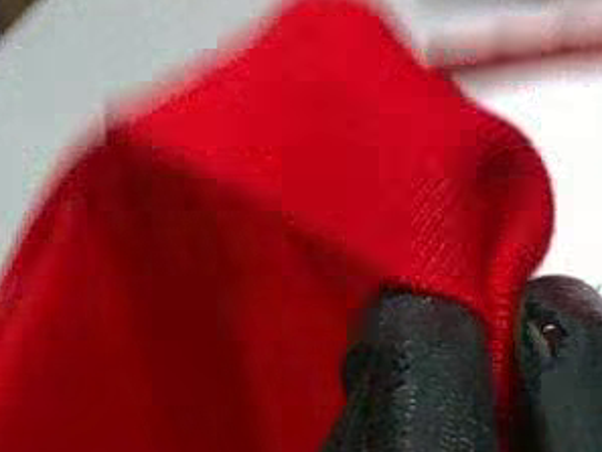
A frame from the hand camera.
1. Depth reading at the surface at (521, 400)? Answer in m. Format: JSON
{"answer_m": 0.069}
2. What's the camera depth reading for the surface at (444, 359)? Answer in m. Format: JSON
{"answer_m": 0.068}
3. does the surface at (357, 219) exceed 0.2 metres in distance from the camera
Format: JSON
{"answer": false}
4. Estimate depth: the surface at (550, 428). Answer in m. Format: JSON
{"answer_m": 0.063}
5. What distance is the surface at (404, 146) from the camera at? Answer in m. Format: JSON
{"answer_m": 0.087}
